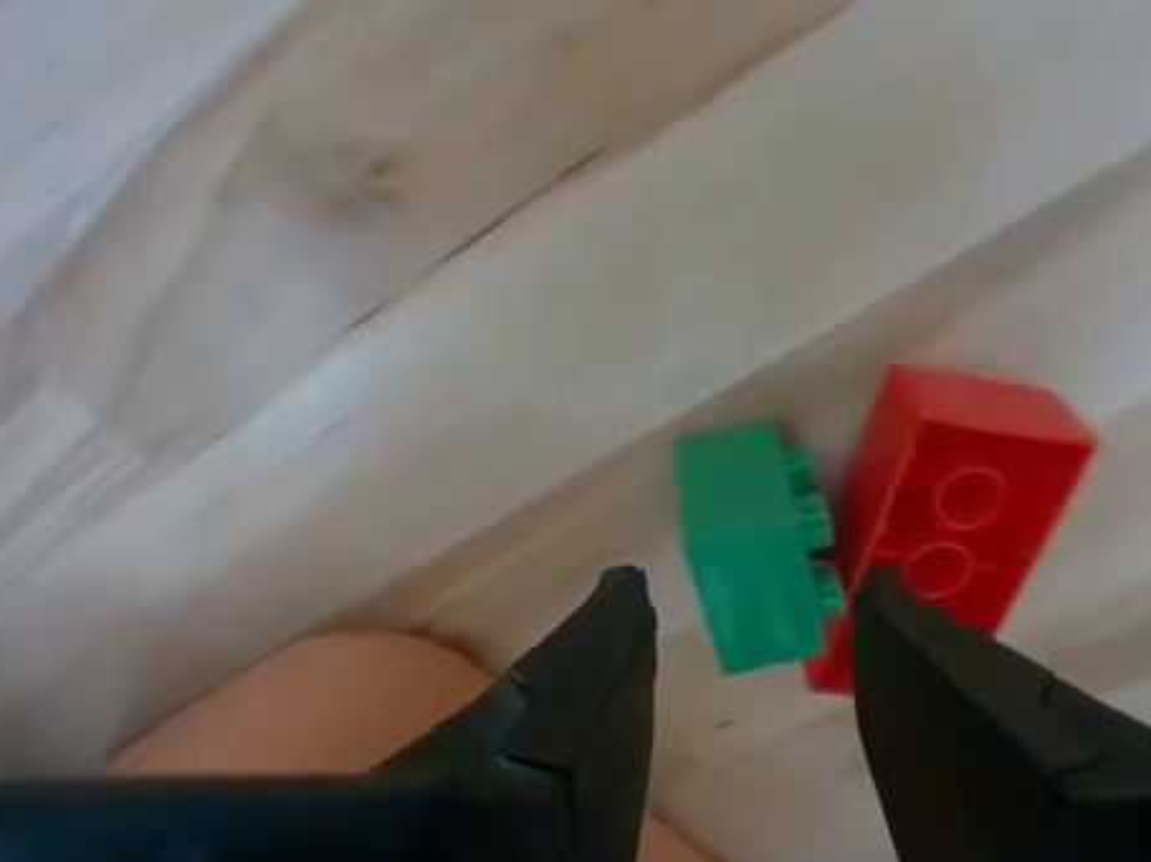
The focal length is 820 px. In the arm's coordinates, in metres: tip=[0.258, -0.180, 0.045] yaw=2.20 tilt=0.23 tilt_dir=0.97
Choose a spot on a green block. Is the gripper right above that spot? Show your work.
Green block: pixel (755, 516)
Where the gripper would land: (727, 480)
Gap right in the image ~ 0.004 m
Gap up in the image ~ -0.003 m
Image right, in the arm's axes = (cos(yaw), sin(yaw)) = (cos(2.20), sin(2.20)) = (-0.589, 0.808)
Image up, in the arm's axes = (-sin(yaw), cos(yaw)) = (-0.808, -0.589)
Move = gap right * image right + gap up * image up = 0.004 * (-0.589, 0.808) + (-0.003) * (-0.808, -0.589) = (0.000, 0.005) m
New position = tip + move = (0.258, -0.180) + (0.000, 0.005) = (0.258, -0.175) m
Length of the move = sqrt(0.000**2 + 0.005**2) = 0.005 m
Lined up (within 0.02 m)? 0.005 < 0.02, so yes
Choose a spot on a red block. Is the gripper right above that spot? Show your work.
Red block: pixel (980, 443)
Where the gripper would land: (727, 480)
Gap right in the image ~ 0.041 m
Gap up in the image ~ 0.006 m
Image right, in the arm's axes = (cos(yaw), sin(yaw)) = (cos(2.20), sin(2.20)) = (-0.589, 0.808)
Image up, in the arm's axes = (-sin(yaw), cos(yaw)) = (-0.808, -0.589)
Move = gap right * image right + gap up * image up = 0.041 * (-0.589, 0.808) + 0.006 * (-0.808, -0.589) = (-0.029, 0.030) m
New position = tip + move = (0.258, -0.180) + (-0.029, 0.030) = (0.229, -0.150) m
Length of the move = sqrt((-0.029)**2 + 0.030**2) = 0.042 m
Lined up (within 0.02 m)? 0.042 >= 0.02, so no
